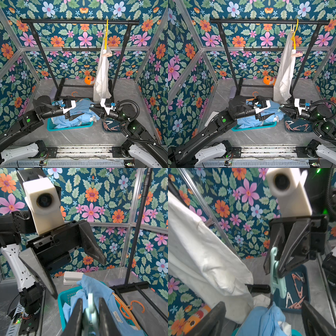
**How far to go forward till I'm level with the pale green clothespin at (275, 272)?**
45 mm

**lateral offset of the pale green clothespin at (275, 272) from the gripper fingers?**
Right: 15 mm

